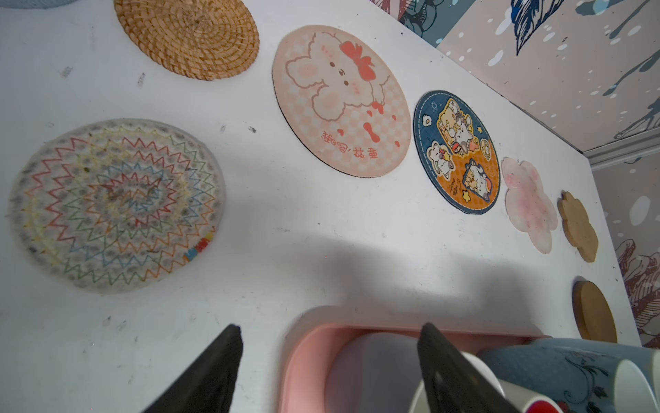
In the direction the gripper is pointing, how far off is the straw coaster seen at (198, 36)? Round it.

Approximately 17 cm.

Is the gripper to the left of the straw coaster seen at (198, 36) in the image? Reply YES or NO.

NO

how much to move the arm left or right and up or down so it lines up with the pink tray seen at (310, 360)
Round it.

1 cm left and 9 cm down should do it.

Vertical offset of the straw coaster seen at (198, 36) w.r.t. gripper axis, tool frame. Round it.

12 cm up in the wrist view.

